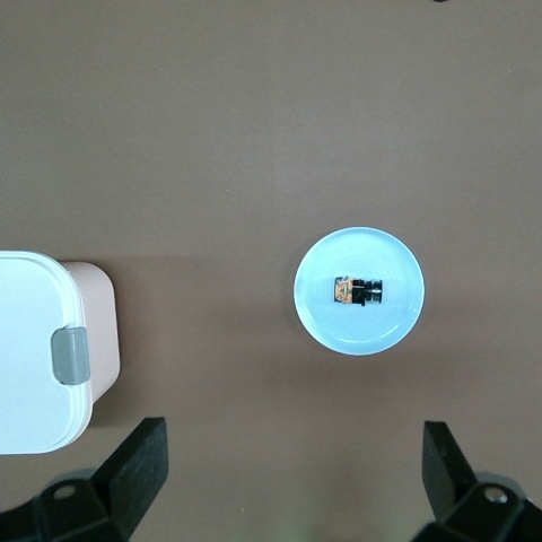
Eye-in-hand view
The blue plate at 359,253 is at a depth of 62.8 cm.
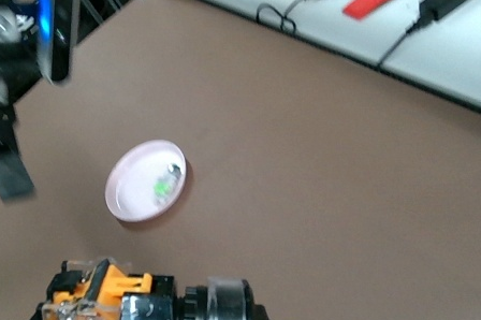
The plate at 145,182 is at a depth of 82.6 cm.
